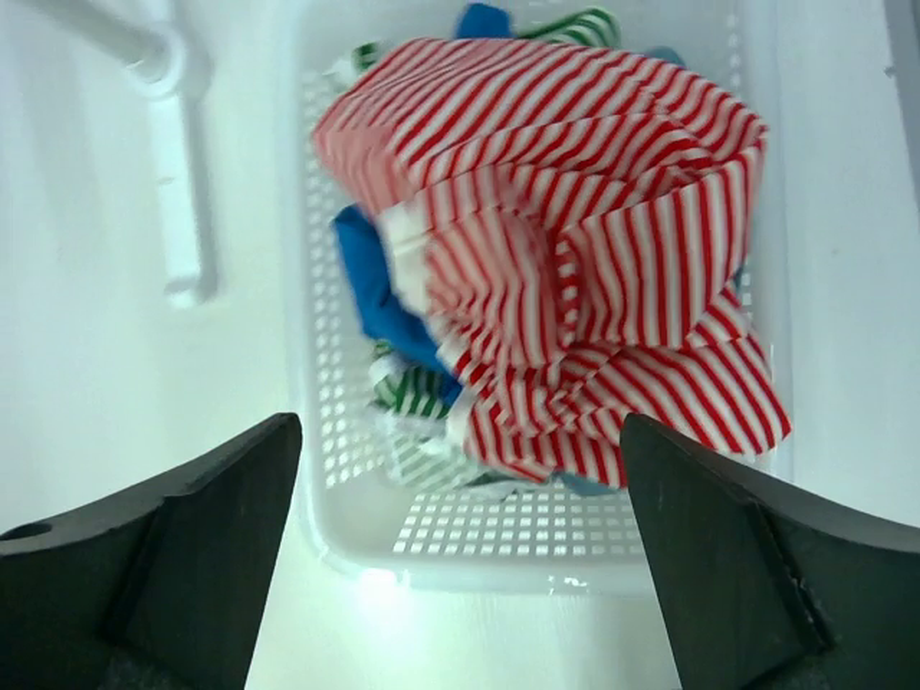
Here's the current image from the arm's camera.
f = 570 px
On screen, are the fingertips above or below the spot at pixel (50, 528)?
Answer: In the picture, the fingertips are above the spot at pixel (50, 528).
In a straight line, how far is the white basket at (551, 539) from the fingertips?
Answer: 8.2 inches.
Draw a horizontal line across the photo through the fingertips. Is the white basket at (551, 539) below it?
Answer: Yes.
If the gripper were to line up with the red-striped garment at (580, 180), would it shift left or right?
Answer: Right!
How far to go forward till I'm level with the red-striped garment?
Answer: Roughly 4.8 inches ahead of the tips.
